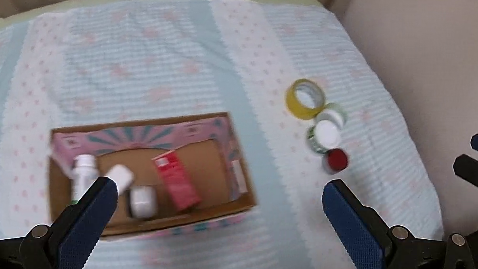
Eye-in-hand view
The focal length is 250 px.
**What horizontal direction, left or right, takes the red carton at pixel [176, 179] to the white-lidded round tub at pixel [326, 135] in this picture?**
right

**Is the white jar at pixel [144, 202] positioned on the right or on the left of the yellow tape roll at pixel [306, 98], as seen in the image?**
left

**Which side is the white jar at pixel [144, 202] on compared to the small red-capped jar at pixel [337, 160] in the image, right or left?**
left

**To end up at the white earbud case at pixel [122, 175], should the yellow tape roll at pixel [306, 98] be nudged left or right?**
left

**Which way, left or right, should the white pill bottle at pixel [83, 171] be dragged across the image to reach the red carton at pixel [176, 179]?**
right

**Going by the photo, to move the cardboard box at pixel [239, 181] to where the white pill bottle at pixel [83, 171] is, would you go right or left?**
left

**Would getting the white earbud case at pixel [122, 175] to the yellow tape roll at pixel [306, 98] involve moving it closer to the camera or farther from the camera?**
farther

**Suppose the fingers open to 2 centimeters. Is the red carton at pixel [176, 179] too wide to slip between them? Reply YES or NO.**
YES

